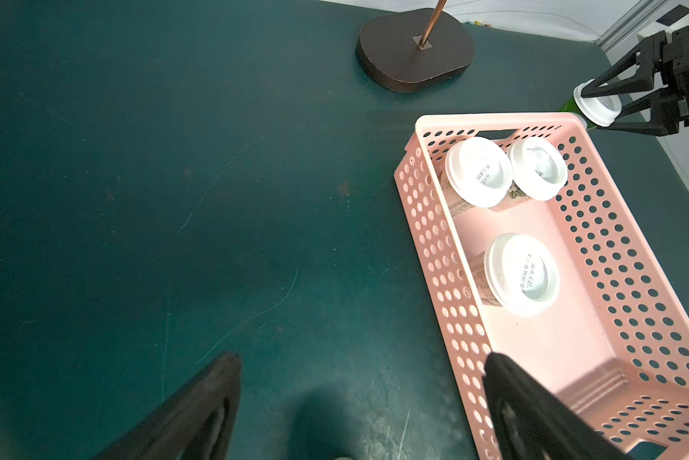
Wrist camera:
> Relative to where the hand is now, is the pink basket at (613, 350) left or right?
right
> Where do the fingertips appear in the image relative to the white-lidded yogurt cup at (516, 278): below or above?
below
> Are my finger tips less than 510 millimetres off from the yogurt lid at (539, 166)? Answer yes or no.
yes
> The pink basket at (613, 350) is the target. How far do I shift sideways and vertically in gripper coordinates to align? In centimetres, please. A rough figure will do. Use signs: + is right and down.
[+32, +19]
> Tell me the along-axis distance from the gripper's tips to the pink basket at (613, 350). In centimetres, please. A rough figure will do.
16
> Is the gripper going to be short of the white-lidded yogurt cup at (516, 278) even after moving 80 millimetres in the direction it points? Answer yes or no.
yes
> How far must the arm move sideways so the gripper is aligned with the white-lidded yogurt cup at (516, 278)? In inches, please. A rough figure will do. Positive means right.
+6
